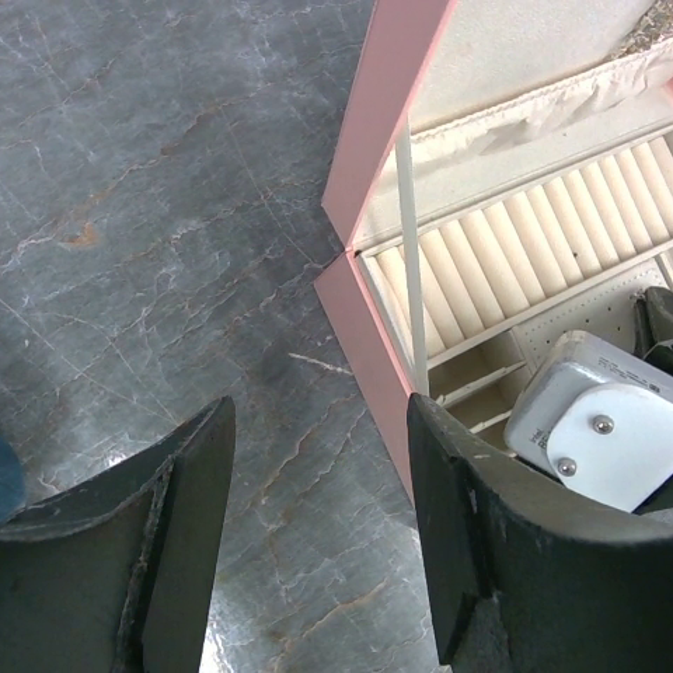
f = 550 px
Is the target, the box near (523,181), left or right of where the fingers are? Looks like right.
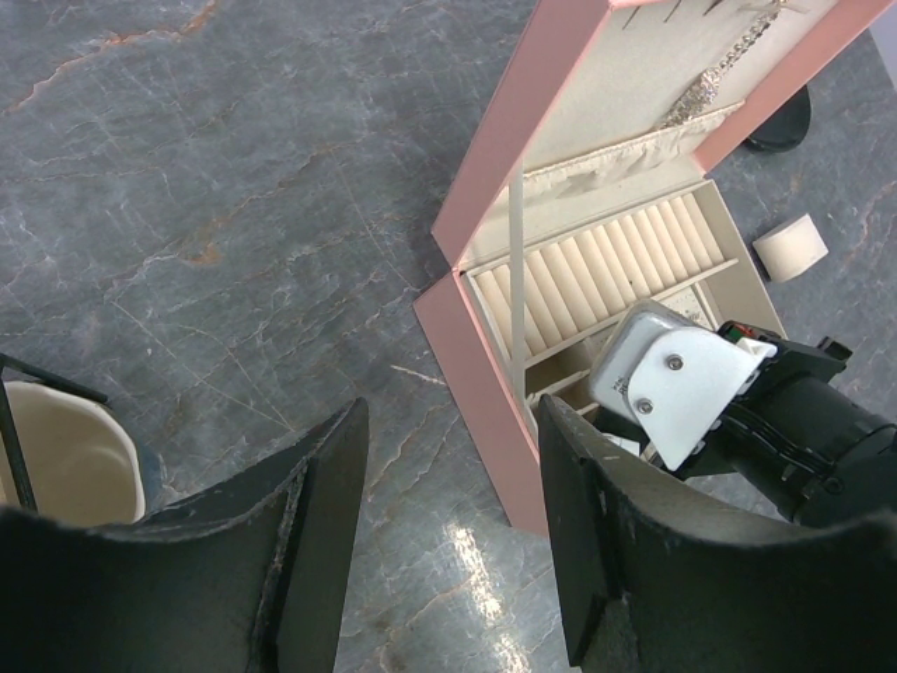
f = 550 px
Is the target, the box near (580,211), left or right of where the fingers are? Looks like right.
